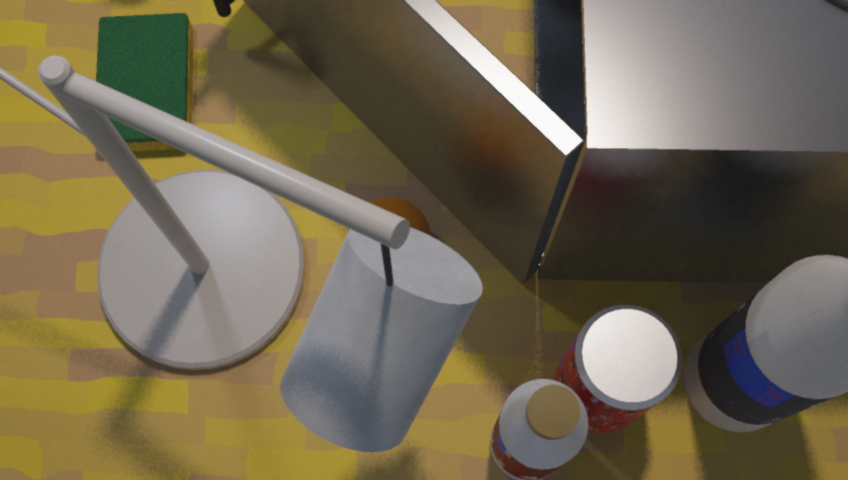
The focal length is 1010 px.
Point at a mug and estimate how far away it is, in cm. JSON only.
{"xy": [378, 340], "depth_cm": 46.6}
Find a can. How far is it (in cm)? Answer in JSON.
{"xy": [621, 365], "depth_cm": 61.6}
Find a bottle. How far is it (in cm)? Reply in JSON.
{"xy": [538, 430], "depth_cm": 56.9}
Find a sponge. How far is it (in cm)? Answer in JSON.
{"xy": [148, 67], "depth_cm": 78.9}
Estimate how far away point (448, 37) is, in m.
0.54
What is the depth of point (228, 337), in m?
0.73
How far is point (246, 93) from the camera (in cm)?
80.9
